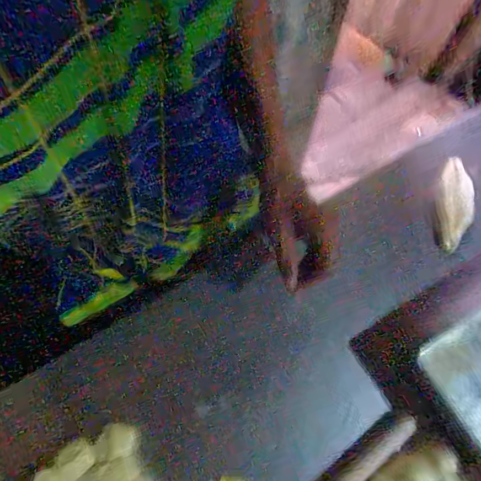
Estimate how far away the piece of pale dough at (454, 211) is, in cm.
52.7
